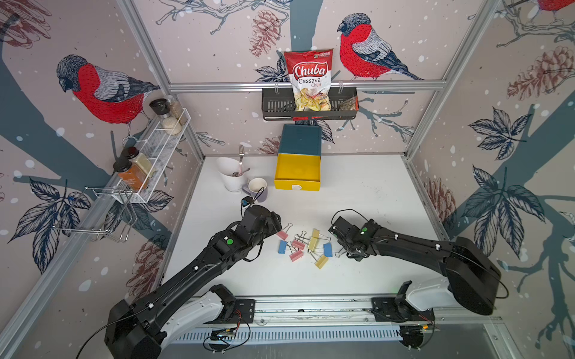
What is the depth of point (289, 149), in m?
0.939
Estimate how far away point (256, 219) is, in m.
0.570
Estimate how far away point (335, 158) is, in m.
1.229
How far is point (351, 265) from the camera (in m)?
0.857
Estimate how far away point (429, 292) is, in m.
0.552
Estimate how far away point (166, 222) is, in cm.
96.2
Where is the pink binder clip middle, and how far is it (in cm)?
(299, 243), 90.0 cm
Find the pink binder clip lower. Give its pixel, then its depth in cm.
(293, 256), 86.2 cm
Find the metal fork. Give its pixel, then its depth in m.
(241, 148), 1.040 m
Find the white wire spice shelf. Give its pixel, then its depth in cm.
(161, 137), 86.5 cm
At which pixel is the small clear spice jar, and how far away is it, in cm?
(177, 112), 86.9 cm
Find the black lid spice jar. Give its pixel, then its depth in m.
(171, 125), 0.842 m
